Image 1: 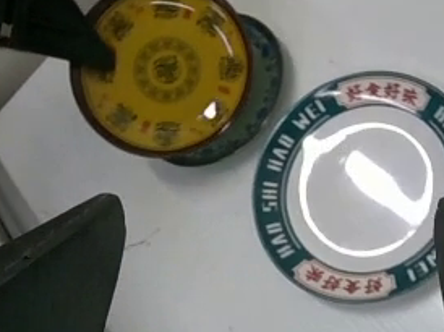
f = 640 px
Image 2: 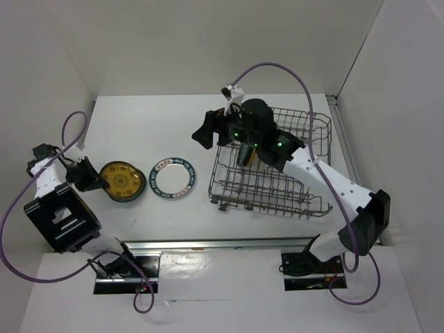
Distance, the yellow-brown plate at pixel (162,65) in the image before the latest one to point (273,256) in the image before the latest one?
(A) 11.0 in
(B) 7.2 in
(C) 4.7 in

(B) 7.2 in

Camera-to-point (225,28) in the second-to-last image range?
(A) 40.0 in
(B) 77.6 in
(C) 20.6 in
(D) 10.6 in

(C) 20.6 in

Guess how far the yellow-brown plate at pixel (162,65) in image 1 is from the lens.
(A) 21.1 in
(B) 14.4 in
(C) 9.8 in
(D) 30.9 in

(A) 21.1 in

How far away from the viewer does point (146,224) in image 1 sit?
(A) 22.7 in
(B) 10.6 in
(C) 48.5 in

(A) 22.7 in

